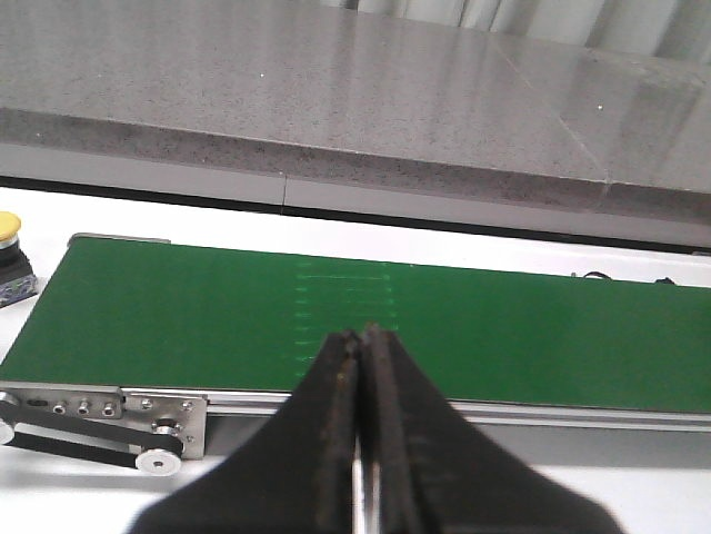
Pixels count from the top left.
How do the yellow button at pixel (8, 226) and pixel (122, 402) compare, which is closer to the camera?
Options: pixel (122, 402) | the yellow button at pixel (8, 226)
pixel (122, 402)
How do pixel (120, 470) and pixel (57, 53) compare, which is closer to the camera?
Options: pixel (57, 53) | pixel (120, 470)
pixel (120, 470)
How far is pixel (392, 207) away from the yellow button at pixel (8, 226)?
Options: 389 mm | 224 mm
389 mm
